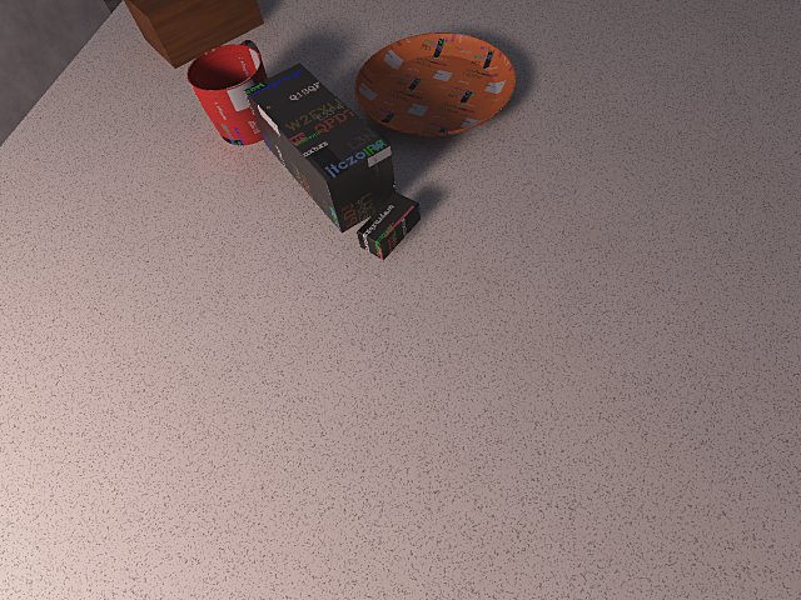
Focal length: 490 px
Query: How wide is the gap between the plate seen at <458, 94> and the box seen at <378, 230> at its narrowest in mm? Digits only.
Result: 78
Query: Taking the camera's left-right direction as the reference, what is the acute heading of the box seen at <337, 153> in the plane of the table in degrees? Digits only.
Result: 54
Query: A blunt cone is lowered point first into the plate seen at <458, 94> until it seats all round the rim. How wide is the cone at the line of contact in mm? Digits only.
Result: 162
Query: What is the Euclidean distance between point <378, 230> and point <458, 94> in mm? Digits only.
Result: 208
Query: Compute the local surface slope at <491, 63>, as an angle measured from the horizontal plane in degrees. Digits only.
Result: 36
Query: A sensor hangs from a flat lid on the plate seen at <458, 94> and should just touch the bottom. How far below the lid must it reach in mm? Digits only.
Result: 15
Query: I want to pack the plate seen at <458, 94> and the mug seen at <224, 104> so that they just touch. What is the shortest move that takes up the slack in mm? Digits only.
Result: 84
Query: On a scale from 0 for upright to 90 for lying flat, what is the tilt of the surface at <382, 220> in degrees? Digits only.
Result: 90
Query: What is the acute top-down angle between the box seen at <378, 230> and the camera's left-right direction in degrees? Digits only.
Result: 53
